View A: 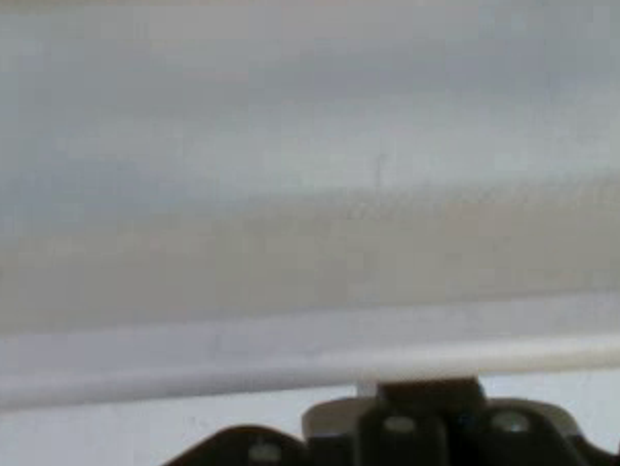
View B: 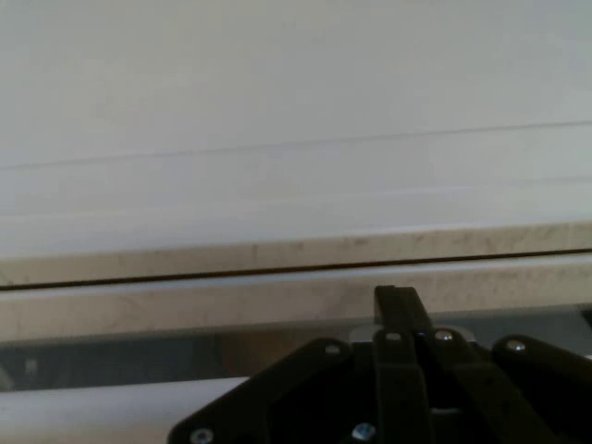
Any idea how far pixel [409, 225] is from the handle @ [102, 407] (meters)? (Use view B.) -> about 0.120 m
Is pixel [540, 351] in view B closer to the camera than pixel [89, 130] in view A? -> yes
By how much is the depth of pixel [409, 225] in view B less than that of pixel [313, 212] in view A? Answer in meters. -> 0.147 m
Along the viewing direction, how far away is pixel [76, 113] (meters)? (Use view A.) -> about 0.360 m
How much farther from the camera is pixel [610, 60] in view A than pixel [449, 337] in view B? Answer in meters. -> 0.235 m
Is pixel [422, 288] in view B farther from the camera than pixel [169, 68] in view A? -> no
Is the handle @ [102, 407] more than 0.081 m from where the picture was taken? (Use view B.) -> yes
